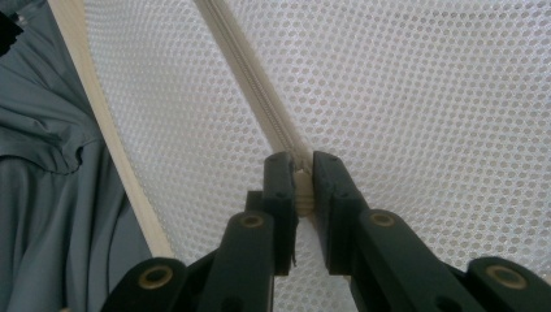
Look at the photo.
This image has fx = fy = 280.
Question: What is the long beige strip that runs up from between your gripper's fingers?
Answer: It is a zipper.

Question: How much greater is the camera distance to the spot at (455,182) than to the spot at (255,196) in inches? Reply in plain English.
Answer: The extra depth of the spot at (455,182) over the spot at (255,196) is 2.1 inches.

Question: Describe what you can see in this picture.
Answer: Your dark gripper is closed around the end of a beige fastening on white mesh fabric with beige trim, and some grey cloth lies to the left.

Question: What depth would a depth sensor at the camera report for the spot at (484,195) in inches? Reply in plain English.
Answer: The camera sees the spot at (484,195) at a depth of 5.2 inches.

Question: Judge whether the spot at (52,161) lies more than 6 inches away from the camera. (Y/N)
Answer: Y.

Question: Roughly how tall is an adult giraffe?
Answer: About 5 metres

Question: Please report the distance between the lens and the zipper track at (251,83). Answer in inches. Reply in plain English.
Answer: Along the camera's viewing axis, the zipper track at (251,83) is 5.7 inches out.

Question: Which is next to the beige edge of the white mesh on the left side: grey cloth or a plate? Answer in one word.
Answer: Cloth

